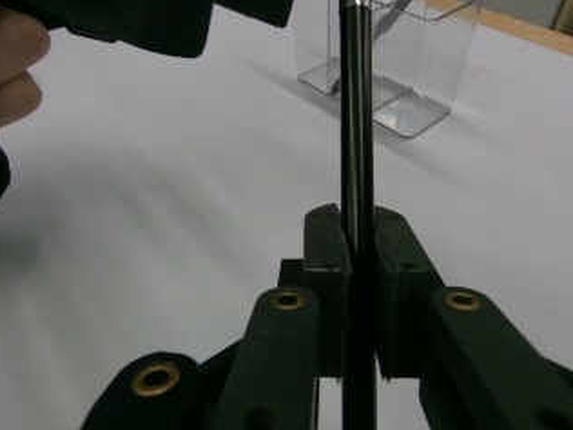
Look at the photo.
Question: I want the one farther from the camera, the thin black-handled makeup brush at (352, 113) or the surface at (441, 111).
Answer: surface at (441, 111)

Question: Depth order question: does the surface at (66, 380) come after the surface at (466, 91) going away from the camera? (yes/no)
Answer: No

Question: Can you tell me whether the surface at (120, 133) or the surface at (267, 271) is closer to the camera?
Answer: surface at (267, 271)

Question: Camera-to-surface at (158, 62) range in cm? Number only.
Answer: 38.2

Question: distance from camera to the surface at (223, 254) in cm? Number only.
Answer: 22.5

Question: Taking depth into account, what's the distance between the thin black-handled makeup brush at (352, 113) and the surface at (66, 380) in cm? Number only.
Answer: 18.2

